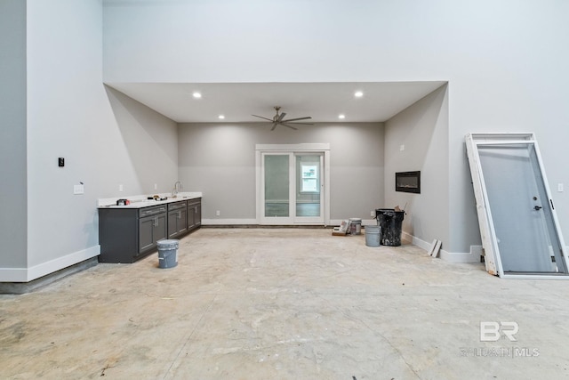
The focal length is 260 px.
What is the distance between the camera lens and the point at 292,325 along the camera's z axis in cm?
228

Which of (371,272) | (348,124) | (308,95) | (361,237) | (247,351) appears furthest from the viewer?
(348,124)

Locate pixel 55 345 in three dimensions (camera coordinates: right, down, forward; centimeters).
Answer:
(-173, 118, 199)

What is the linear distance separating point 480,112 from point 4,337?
6.12 metres

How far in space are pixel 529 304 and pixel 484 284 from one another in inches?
21.4

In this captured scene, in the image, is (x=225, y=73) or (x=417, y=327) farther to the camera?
(x=225, y=73)

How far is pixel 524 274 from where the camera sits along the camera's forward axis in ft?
11.4

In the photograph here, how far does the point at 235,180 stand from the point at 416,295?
17.6 ft

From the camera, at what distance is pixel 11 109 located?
2959 mm

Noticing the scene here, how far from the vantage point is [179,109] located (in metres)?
5.78

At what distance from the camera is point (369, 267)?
3873 millimetres

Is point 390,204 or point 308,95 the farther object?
point 390,204

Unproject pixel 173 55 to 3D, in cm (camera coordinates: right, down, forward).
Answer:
(-176, -213, 420)

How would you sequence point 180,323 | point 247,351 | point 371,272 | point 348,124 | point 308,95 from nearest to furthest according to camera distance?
1. point 247,351
2. point 180,323
3. point 371,272
4. point 308,95
5. point 348,124

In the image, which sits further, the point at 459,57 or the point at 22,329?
the point at 459,57

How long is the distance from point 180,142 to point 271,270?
16.2 feet

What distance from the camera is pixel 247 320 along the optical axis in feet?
7.72

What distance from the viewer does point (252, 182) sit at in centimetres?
722

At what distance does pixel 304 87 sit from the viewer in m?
4.46

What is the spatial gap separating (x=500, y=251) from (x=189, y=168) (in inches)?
265

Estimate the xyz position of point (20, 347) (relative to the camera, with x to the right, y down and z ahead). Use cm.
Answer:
(-197, 117, 197)

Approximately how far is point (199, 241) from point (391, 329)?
14.2 feet

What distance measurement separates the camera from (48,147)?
3.24 meters
